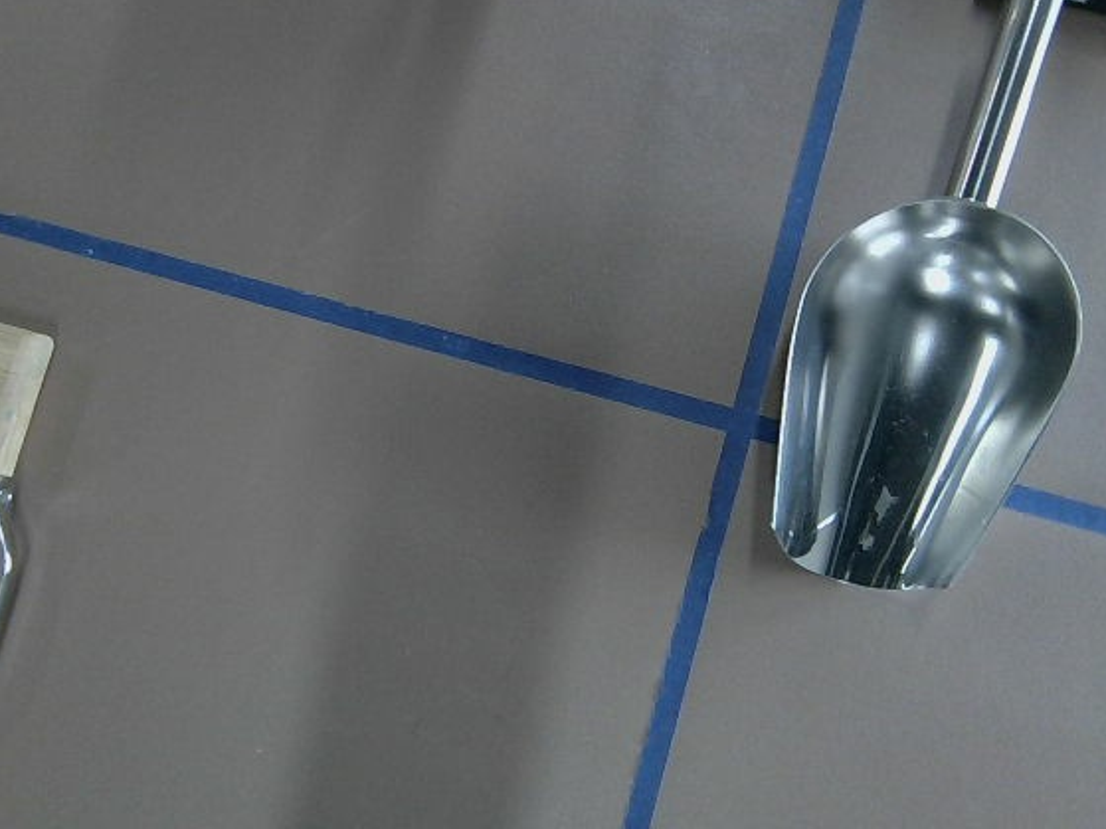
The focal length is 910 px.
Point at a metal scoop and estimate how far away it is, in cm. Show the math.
Position in the image: (938, 325)
Endpoints: (863, 223), (1079, 331)
Size in the image = √((1079 − 863)² + (331 − 223)²) = 241 px
Real size ≈ 8.3 cm
Depth = focal length × real size ÷ size in the image = 910 × 8.3 ÷ 241 = 31.3 cm
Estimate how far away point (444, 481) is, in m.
0.373
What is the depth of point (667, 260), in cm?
37.6
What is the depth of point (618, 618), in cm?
36.2
